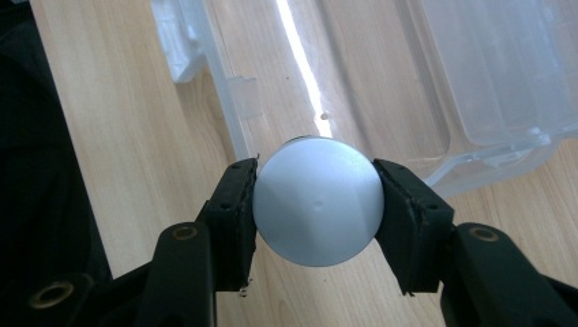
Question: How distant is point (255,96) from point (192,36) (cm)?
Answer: 10.0 cm

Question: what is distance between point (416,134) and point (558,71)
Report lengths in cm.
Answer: 15.0 cm

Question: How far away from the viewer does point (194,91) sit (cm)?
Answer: 26.7 cm

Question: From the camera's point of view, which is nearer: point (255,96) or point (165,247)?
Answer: Point (165,247)

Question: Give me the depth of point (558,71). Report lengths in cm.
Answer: 27.8 cm

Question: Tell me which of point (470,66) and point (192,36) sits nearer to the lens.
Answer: Point (192,36)

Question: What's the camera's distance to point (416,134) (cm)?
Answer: 27.2 cm

